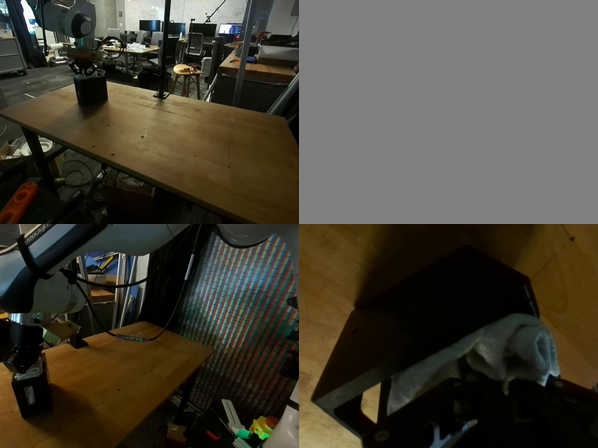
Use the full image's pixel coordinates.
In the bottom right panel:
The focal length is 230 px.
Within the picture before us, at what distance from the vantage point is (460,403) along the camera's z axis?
12.0 centimetres

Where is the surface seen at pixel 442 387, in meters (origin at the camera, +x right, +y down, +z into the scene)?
(-0.003, 0.026, 0.117)

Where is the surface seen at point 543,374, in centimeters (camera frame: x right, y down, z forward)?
(5.1, 2.1, 12.2)

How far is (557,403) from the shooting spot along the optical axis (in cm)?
9.8

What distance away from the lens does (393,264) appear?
0.227 meters

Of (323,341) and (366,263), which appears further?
(323,341)

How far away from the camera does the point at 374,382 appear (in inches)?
5.22

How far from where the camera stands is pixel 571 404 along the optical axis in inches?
4.46

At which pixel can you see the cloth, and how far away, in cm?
(495, 348), 12.6 cm

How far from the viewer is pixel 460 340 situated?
0.129m

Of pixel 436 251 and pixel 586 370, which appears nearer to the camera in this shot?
pixel 436 251

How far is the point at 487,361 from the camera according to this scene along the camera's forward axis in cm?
13.0

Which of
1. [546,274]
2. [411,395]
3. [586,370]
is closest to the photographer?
[411,395]

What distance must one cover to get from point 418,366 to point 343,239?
0.501 feet

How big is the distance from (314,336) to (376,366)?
157 millimetres

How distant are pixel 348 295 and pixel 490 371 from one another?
0.172m

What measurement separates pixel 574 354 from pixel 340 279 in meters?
0.318

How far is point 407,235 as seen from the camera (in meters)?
0.216
